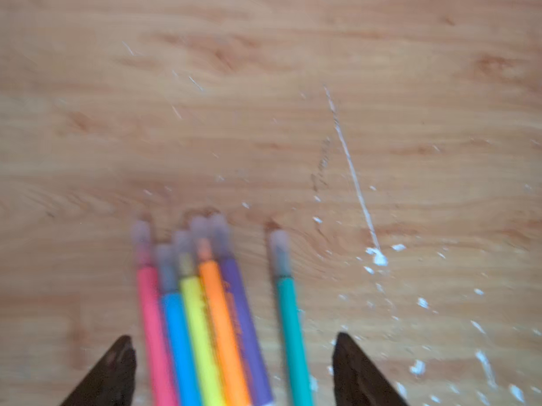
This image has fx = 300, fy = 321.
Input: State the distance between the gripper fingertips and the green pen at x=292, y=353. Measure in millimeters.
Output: roughly 142 mm
